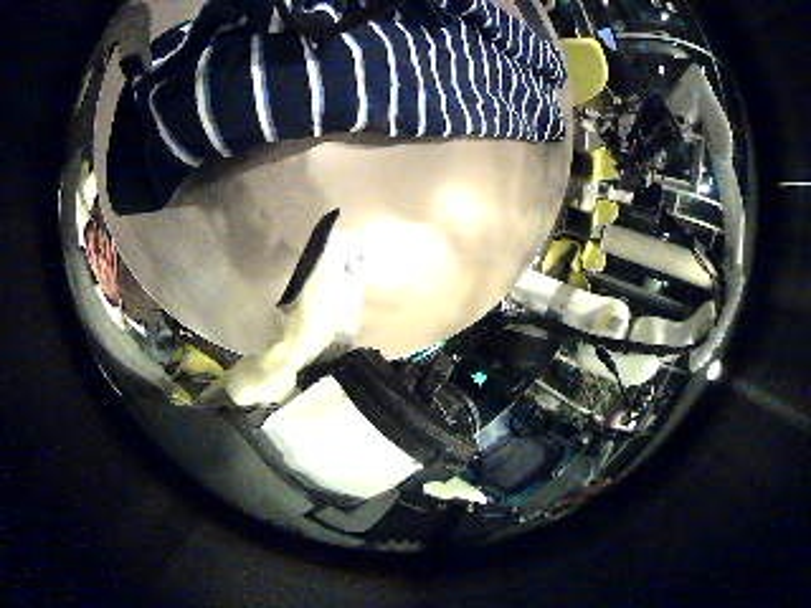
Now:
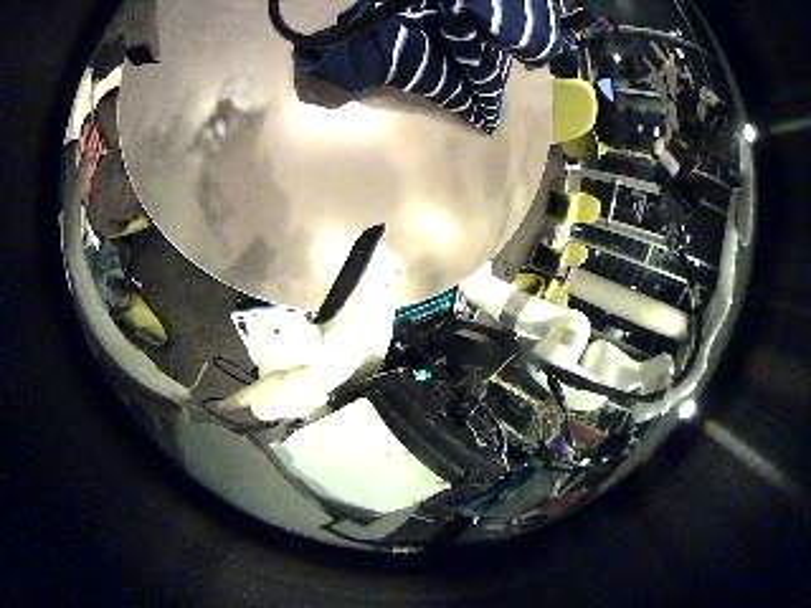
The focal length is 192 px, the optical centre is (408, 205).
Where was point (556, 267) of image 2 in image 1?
[589, 228]
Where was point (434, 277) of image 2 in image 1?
[483, 300]
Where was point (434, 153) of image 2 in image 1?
[471, 189]
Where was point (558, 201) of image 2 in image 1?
[582, 160]
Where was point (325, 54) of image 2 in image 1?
moved
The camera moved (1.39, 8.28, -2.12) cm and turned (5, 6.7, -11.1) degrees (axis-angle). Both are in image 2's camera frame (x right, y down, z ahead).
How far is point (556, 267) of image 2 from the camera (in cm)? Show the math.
In image 1: (589, 228)
Lens distortion: too large to triangulate
Estimated depth ≈ 255.8 cm
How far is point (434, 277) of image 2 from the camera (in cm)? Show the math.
In image 1: (483, 300)
Lens distortion: too large to triangulate
Estimated depth ≈ 30.6 cm
